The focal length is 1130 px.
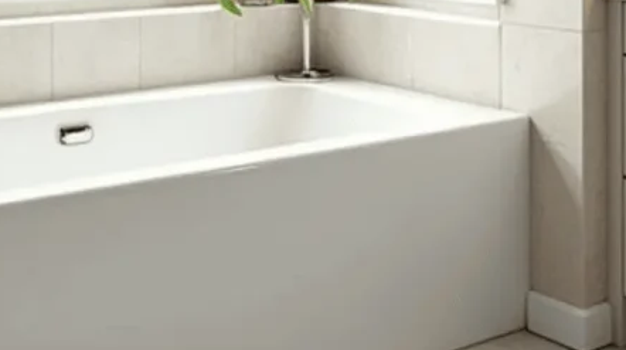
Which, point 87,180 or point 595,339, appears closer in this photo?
point 87,180

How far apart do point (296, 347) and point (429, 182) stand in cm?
57

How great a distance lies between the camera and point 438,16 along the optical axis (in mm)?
3407

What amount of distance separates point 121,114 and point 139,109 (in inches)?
2.4

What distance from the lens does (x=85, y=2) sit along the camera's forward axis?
334 cm

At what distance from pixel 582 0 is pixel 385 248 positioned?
821 millimetres

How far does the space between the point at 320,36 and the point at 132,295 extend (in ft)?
5.40

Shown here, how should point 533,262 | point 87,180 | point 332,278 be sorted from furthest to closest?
point 533,262, point 332,278, point 87,180

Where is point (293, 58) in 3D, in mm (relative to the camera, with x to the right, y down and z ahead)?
(-65, -388, 3767)

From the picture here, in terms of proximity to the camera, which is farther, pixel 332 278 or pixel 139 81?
pixel 139 81

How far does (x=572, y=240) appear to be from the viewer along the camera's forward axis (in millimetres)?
3093

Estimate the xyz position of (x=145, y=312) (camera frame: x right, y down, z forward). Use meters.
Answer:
(-0.35, 0.29, 2.37)

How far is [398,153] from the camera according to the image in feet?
9.31

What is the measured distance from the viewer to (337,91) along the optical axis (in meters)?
3.44

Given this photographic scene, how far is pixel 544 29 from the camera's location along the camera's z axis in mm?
3070

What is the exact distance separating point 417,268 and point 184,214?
29.7 inches

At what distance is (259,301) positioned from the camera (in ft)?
8.45

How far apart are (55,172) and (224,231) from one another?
760 millimetres

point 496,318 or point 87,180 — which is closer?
point 87,180

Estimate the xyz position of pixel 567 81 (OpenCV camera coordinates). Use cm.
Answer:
(66, -25, 302)

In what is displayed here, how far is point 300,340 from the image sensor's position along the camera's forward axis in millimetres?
2680

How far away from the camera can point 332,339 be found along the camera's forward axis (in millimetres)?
2746

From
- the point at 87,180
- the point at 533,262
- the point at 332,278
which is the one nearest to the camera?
the point at 87,180
